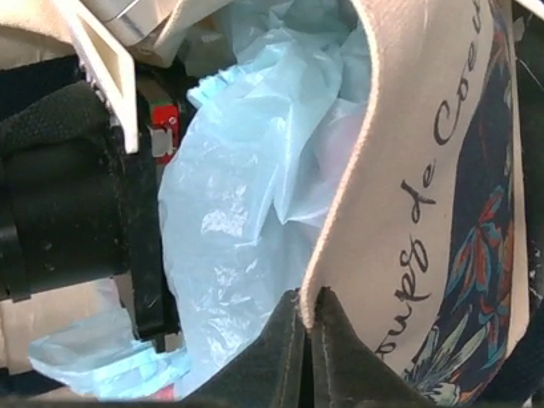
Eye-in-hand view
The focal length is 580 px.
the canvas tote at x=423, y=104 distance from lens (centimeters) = 13
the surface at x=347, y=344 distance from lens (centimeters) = 10
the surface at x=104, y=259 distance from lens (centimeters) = 20
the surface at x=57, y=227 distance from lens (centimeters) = 19
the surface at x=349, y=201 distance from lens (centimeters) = 12
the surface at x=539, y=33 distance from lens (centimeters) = 32
